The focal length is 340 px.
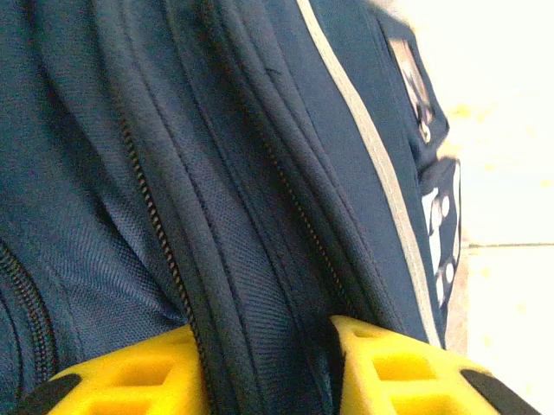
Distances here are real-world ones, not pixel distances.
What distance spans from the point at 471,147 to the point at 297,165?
1.714 ft

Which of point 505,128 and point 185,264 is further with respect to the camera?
point 505,128

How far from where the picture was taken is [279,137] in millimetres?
82

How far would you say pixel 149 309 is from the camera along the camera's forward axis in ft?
0.332

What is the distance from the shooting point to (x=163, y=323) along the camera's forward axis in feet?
0.340

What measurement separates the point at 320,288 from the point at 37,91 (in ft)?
0.307

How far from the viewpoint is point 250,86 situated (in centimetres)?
8.0

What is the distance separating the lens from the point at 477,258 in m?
0.765

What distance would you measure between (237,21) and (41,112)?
2.38 inches

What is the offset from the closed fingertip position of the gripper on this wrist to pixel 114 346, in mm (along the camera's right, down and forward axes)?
(-48, 6, 7)

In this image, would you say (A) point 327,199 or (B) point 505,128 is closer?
(A) point 327,199

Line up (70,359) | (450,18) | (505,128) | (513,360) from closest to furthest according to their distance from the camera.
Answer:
(70,359) → (450,18) → (505,128) → (513,360)

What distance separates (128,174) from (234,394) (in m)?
0.059

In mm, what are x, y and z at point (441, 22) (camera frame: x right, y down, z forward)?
(175, -193, 351)

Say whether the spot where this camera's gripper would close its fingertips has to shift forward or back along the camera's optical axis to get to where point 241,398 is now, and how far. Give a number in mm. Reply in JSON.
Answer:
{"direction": "back", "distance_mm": 26}

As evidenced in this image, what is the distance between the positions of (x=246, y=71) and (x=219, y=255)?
0.043 meters

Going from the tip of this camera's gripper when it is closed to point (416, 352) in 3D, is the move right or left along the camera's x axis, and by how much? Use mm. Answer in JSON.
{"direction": "right", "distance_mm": 28}

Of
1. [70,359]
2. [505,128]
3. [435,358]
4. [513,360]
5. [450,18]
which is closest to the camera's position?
[435,358]

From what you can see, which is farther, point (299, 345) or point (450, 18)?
point (450, 18)

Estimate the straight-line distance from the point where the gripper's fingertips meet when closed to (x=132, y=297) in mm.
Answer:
44

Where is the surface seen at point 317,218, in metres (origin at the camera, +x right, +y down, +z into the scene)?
(0.011, 0.002, 0.085)

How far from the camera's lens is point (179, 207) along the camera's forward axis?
69mm

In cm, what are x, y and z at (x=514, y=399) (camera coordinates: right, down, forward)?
(3.9, 3.1, 5.4)

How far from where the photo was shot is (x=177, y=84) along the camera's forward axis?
7.8 cm

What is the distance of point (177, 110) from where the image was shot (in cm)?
7.5

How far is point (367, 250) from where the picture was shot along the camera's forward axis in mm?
86

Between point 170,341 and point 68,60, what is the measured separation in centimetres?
7.5
